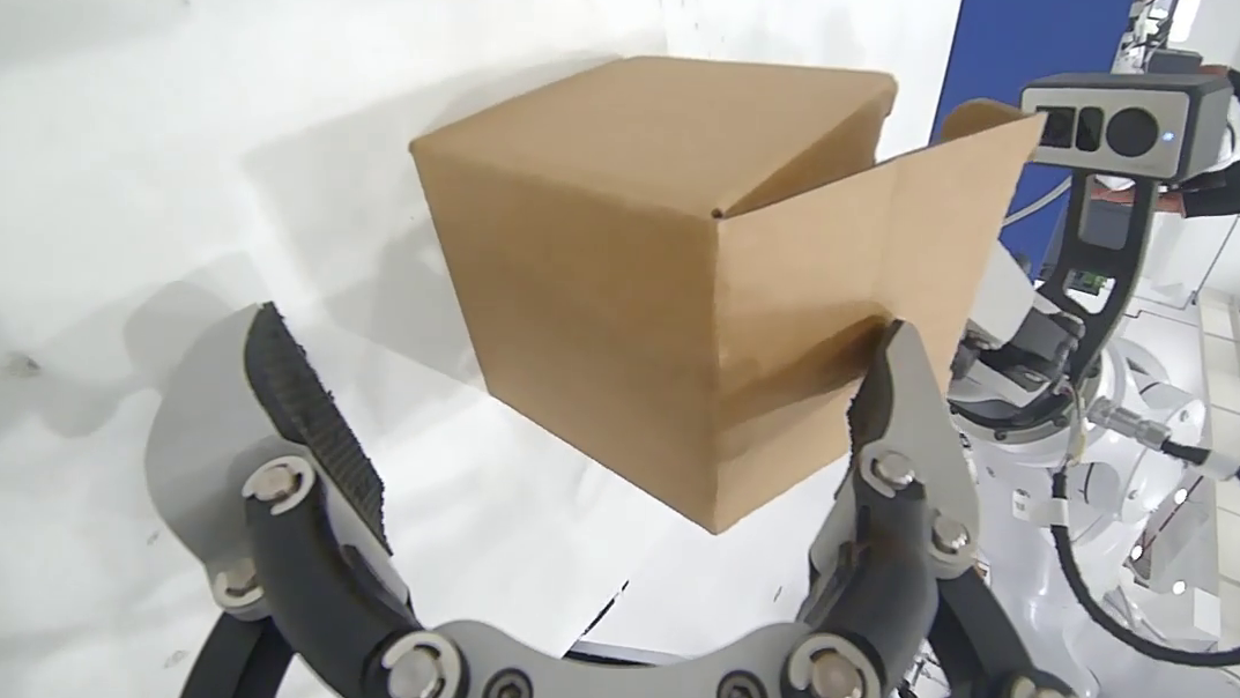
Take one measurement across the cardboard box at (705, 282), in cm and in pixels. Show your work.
True size ≈ 14.2 cm
Endpoints: (479, 363), (1019, 170)
Apparent size = √((1019 - 479)² + (363 - 170)²) = 573 px
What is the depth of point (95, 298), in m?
0.086
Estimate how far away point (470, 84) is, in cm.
12.9
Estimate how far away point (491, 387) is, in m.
0.161
